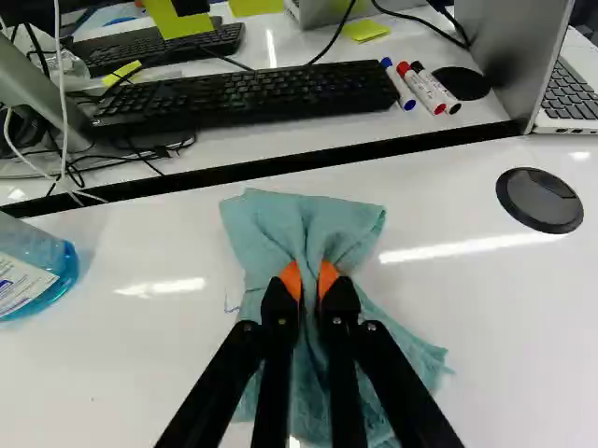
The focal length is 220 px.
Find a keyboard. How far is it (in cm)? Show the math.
Location: (358, 86)
Endpoints: (94, 112), (393, 83)
Span in the image = √((393 - 94)² + (112 - 83)²) = 300 px
Physical span ≈ 42.7 cm
Depth = focal length · physical span / span in the image = 220 · 42.7 / 300 = 31.3 cm
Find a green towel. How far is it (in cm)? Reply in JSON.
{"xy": [275, 229], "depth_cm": 17.8}
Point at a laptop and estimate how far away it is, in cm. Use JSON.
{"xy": [559, 114], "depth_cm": 27.4}
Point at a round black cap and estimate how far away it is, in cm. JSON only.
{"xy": [534, 196], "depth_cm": 24.2}
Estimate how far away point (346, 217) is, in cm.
17.8
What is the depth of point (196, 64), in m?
0.417
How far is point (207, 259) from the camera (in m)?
0.236
